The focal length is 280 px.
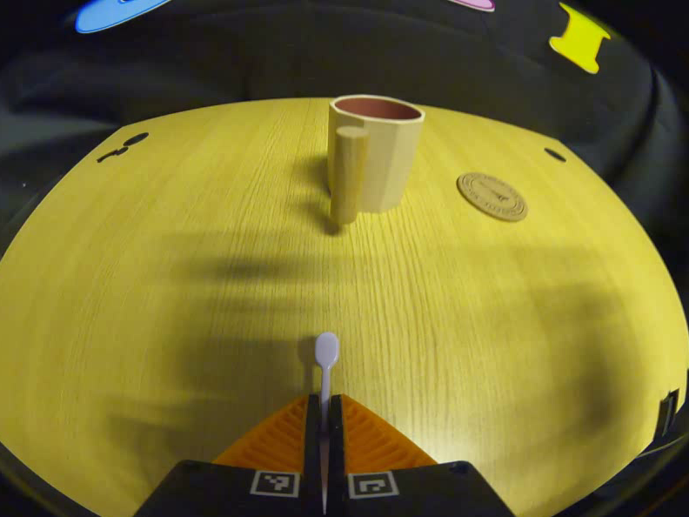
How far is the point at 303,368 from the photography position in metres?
0.158

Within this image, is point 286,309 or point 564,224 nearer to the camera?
point 286,309

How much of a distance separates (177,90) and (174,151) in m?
0.248

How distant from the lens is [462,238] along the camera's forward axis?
0.789 feet

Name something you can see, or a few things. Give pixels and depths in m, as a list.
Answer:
- counter (119, 305): 0.168 m
- coaster (491, 196): 0.290 m
- toothbrush (326, 354): 0.143 m
- cup (381, 150): 0.196 m

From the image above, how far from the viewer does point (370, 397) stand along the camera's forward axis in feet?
0.486

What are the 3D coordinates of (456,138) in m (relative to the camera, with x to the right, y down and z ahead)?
(0.183, -0.222, 0.389)

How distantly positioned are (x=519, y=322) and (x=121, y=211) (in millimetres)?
414

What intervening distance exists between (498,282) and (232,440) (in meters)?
0.238

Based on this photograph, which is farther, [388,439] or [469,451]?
[469,451]

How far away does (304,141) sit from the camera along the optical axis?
33.9 centimetres

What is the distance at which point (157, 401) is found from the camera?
0.128m

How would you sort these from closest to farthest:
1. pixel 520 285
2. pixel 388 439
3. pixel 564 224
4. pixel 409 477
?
1. pixel 409 477
2. pixel 388 439
3. pixel 520 285
4. pixel 564 224

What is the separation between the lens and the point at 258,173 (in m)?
0.285

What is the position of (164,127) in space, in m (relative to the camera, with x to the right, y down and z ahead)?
(-0.331, -0.292, 0.391)

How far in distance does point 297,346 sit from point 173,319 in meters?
0.094

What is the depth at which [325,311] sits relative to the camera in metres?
0.185

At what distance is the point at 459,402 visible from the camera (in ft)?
0.482
